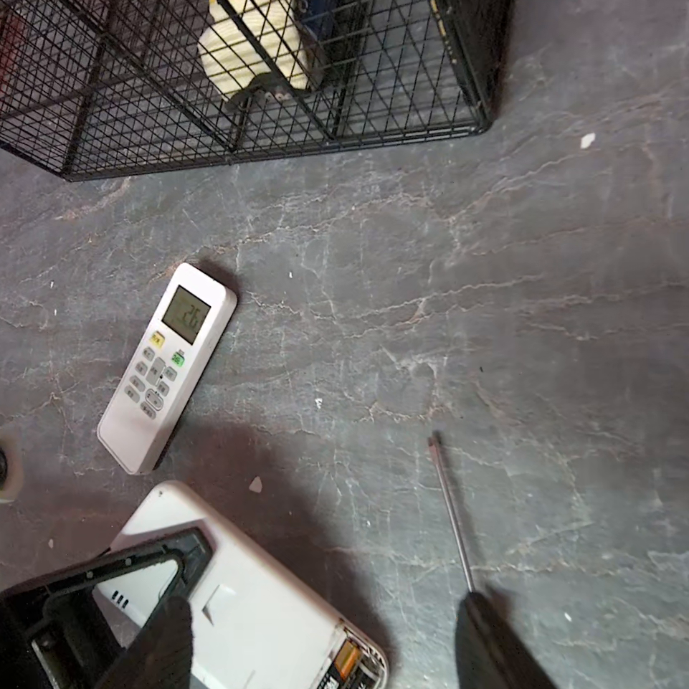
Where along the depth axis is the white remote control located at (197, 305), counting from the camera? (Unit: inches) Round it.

Looks like 12in.

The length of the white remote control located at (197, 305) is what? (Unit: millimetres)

I make the white remote control located at (197, 305) about 129mm.

